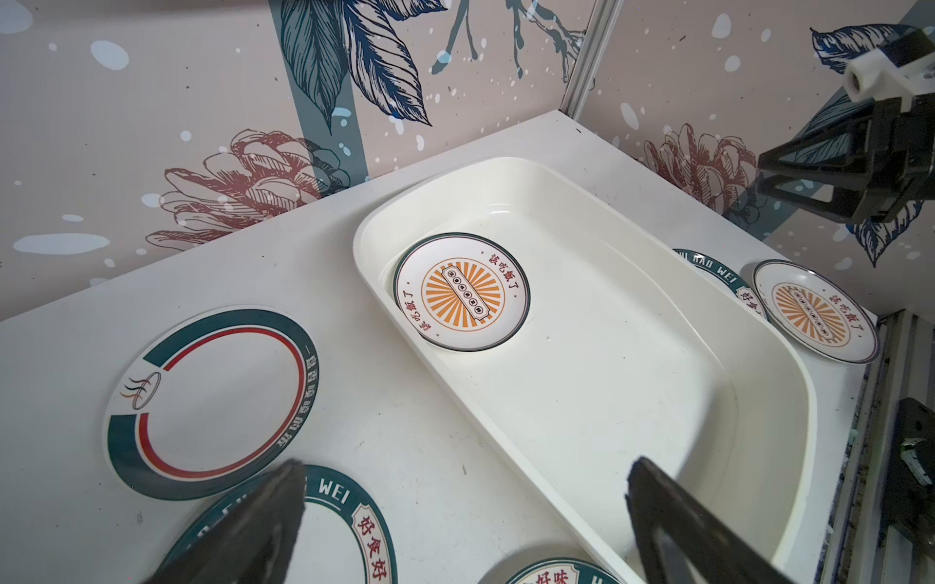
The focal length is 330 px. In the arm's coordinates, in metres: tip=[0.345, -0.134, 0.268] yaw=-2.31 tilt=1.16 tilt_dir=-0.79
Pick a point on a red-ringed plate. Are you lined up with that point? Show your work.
Red-ringed plate: at (210, 402)
Spot straight below the gripper: (429, 544)
Error right in the picture ≈ -0.222 m
Error up in the picture ≈ 0.106 m
Picture right, in the arm's axes = (cos(yaw), sin(yaw)) = (cos(-2.31), sin(-2.31)) = (-0.674, -0.739)
Picture up, in the arm's axes = (-sin(yaw), cos(yaw)) = (0.739, -0.674)
Move = error right * picture right + error up * picture up = -0.222 * (-0.674, -0.739) + 0.106 * (0.739, -0.674) = (0.228, 0.093) m
Goal = tip + move = (0.345, -0.134) + (0.228, 0.093) = (0.573, -0.041) m
Distance to move = sqrt(0.228^2 + 0.093^2) = 0.246 m
Lined up (within 0.02 m)? 0.246 >= 0.02, so no
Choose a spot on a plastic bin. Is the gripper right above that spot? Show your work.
Plastic bin: at (607, 394)
Spot straight below the gripper: (429, 544)
Error right in the picture ≈ 0.203 m
Error up in the picture ≈ 0.132 m
Picture right, in the arm's axes = (cos(yaw), sin(yaw)) = (cos(-2.31), sin(-2.31)) = (-0.674, -0.739)
Picture up, in the arm's axes = (-sin(yaw), cos(yaw)) = (0.739, -0.674)
Move = error right * picture right + error up * picture up = 0.203 * (-0.674, -0.739) + 0.132 * (0.739, -0.674) = (-0.039, -0.239) m
Goal = tip + move = (0.345, -0.134) + (-0.039, -0.239) = (0.306, -0.373) m
Distance to move = sqrt((-0.039)^2 + (-0.239)^2) = 0.242 m
Lined up (within 0.02 m)? 0.242 >= 0.02, so no
